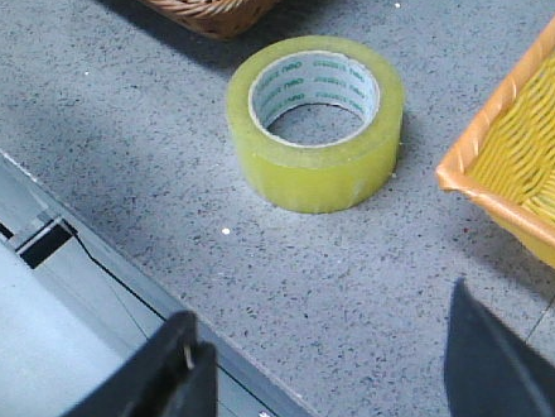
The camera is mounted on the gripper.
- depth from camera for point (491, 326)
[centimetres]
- About 9.8 cm.
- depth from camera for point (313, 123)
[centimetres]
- About 43.1 cm.
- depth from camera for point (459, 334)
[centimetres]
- About 10.3 cm.
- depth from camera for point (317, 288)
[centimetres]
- About 36.1 cm.
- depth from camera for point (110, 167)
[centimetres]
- About 42.3 cm.
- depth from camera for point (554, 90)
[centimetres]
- About 36.3 cm.
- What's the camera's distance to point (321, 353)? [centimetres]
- About 33.9 cm.
